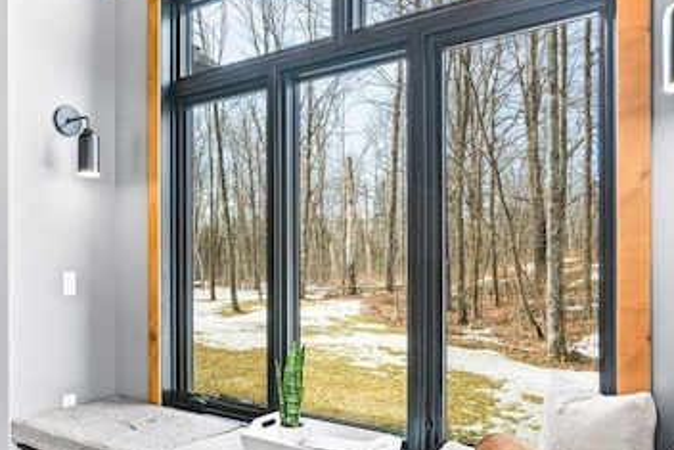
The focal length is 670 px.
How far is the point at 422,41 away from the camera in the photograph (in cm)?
248

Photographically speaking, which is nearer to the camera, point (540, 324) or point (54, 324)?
point (540, 324)

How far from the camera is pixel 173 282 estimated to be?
3085 mm

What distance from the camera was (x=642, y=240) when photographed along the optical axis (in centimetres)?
196

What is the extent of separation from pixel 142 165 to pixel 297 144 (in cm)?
83

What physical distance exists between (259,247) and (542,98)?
1.27 metres

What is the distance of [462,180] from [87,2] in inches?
79.4

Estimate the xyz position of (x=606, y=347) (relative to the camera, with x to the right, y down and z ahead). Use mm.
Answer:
(790, 369, 2096)

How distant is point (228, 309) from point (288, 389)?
799mm

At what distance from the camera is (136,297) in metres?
3.11

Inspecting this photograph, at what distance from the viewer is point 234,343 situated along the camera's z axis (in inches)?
116

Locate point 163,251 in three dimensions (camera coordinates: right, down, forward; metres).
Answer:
(-0.81, 0.13, 3.05)

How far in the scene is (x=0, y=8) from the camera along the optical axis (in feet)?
9.26

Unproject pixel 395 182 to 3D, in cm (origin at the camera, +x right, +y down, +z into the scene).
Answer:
(21, -15, 255)

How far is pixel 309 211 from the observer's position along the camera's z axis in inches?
109

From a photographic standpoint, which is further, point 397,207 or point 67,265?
point 67,265

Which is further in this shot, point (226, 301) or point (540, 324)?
point (226, 301)

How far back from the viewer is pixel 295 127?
2828 millimetres

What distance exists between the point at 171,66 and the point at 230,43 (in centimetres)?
33

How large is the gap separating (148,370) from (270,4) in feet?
5.73

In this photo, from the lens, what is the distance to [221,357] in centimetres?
299
